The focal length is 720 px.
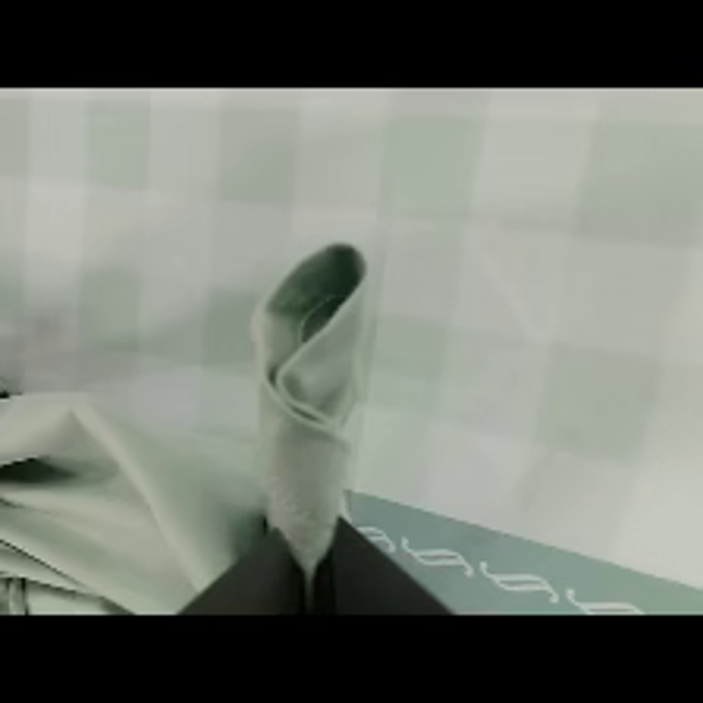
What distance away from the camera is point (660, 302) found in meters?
0.251

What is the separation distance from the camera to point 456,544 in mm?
294

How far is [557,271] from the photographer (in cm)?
26.4

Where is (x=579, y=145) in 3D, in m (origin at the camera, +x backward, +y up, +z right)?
(-0.256, 0.087, 0.097)

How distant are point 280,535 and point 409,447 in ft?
0.440

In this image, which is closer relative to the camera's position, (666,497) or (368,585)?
(368,585)

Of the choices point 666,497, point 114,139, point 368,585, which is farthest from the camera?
point 114,139

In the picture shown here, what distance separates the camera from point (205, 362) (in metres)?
0.339

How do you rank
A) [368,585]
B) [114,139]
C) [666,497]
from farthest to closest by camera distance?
[114,139] → [666,497] → [368,585]

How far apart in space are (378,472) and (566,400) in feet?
0.270

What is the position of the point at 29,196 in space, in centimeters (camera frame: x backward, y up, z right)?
(-37.4, 10.1, -14.2)

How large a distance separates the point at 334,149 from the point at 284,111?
29 mm

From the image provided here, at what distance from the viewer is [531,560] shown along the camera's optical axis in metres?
0.281

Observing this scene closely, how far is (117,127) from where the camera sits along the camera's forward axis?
0.343 metres

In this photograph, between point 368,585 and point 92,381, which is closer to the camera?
point 368,585

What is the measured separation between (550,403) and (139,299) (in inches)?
7.76

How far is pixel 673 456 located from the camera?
0.833ft

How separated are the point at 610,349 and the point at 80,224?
10.02 inches

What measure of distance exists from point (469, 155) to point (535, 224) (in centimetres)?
3.7

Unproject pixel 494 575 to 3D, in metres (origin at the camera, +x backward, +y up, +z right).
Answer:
(-0.288, -0.074, 0.076)

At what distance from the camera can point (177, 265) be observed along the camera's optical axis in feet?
1.111

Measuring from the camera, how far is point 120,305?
14.05 inches
